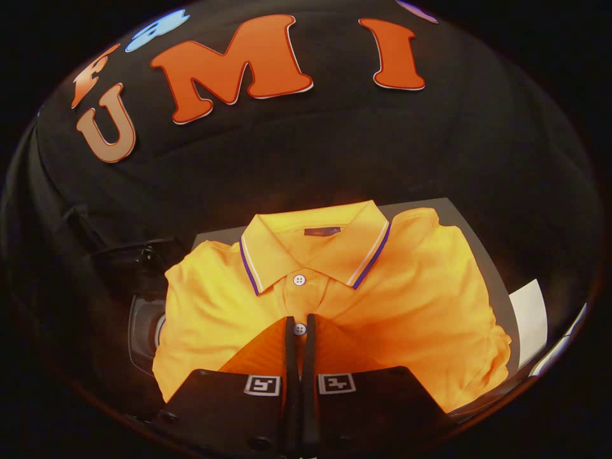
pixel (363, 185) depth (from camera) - 25.7 in
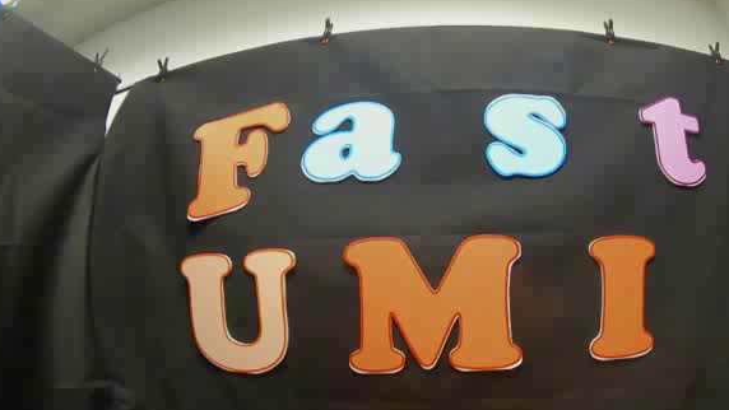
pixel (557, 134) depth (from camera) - 37.3 in
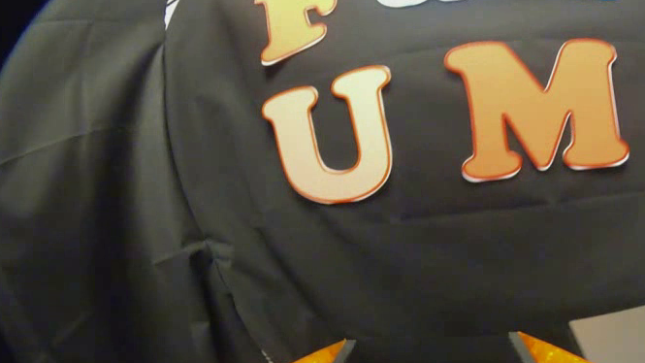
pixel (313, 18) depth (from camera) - 27.3 in
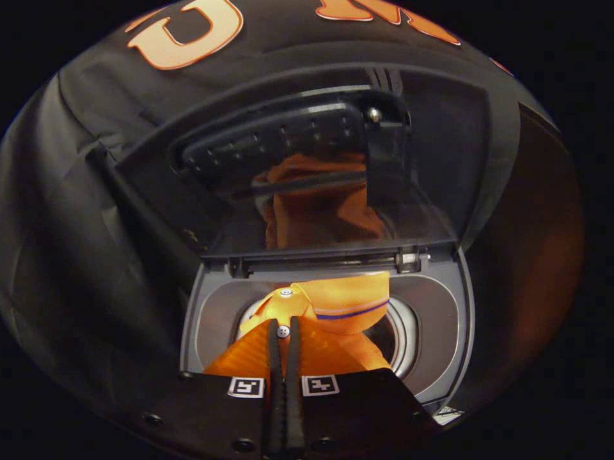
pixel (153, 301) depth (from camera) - 21.3 in
